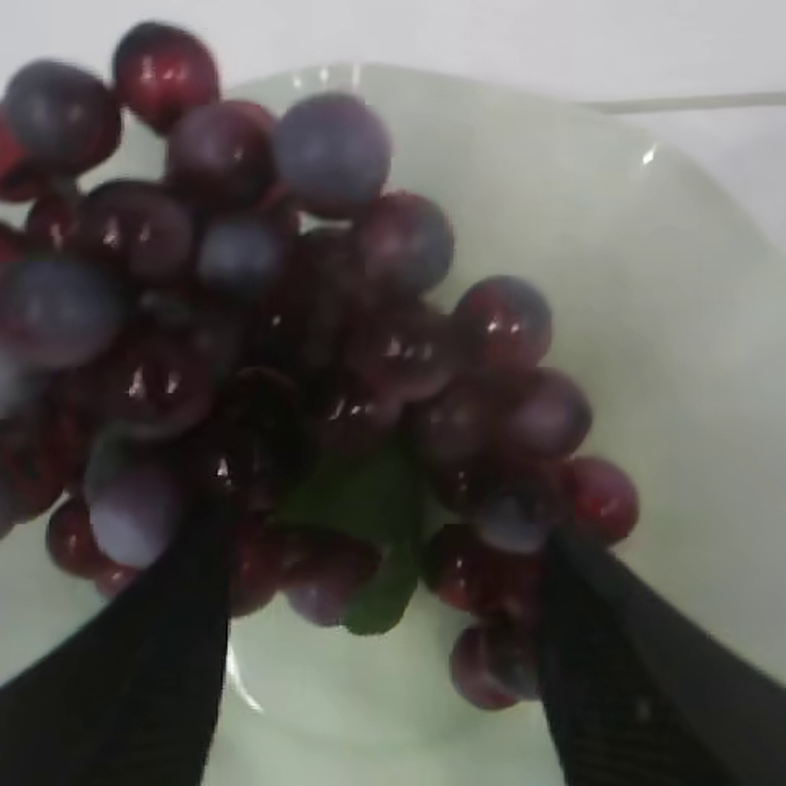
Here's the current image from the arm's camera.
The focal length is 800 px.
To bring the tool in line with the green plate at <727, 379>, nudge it right.
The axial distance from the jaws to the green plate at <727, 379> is 6.8 cm.
